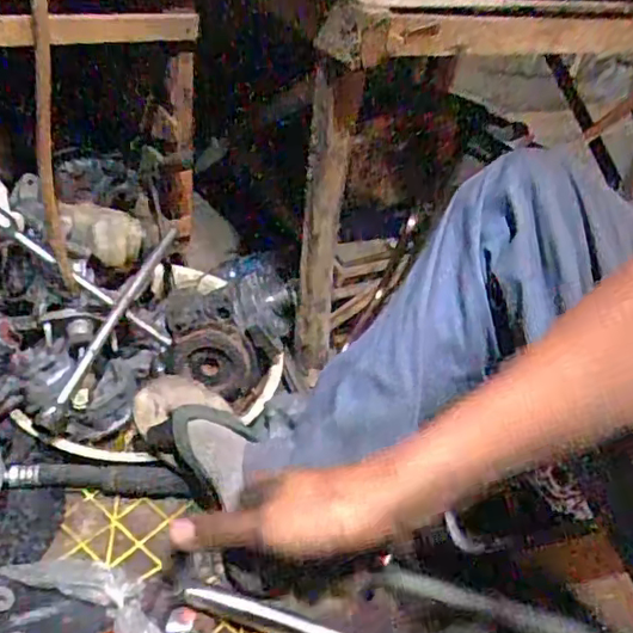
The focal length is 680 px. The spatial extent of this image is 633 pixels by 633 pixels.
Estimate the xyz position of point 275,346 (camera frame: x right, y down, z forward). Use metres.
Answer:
(-0.055, 0.039, 0.878)

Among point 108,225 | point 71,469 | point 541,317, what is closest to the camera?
point 541,317

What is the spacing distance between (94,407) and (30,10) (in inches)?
18.09

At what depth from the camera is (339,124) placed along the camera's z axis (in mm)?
729

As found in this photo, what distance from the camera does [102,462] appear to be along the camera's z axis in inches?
29.30

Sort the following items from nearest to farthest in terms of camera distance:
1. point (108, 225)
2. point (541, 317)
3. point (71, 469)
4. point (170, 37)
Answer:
point (541, 317) < point (71, 469) < point (170, 37) < point (108, 225)

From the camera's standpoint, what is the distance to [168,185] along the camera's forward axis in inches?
41.09

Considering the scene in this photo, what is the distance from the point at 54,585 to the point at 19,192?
555 millimetres

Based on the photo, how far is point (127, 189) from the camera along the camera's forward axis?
1028 mm

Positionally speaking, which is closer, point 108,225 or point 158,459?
point 158,459

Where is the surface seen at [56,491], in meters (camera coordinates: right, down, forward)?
(-0.291, 0.195, 0.746)

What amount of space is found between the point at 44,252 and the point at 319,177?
1.117 feet

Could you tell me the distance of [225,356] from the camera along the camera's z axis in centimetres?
85.7

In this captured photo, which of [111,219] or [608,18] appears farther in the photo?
[111,219]

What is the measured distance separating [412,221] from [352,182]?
0.125 metres

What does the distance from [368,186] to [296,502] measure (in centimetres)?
54.1

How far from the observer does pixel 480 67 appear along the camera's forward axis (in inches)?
29.07

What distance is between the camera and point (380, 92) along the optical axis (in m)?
0.709

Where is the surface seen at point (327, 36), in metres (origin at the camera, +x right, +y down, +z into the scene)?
(0.010, -0.275, 0.661)

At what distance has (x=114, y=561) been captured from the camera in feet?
2.281

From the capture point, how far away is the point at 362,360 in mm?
678

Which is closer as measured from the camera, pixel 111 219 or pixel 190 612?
pixel 190 612

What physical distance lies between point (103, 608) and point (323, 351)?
1.413 feet
